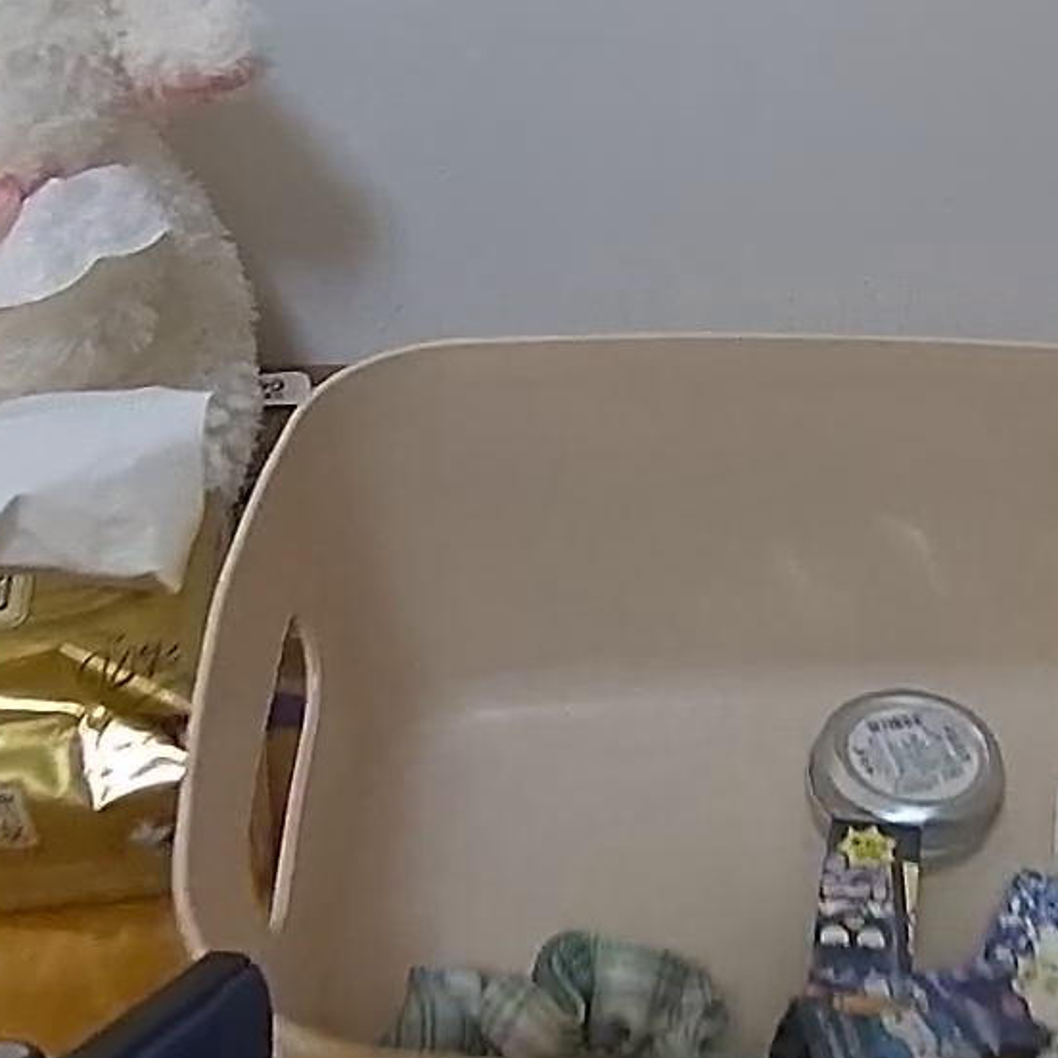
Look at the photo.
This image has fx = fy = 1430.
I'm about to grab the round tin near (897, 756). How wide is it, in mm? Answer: 52 mm.
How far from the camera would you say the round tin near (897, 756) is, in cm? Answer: 37.8 cm.
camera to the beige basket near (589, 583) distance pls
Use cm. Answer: 38.8 cm.
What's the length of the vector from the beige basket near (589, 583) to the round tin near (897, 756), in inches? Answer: 3.7 in.
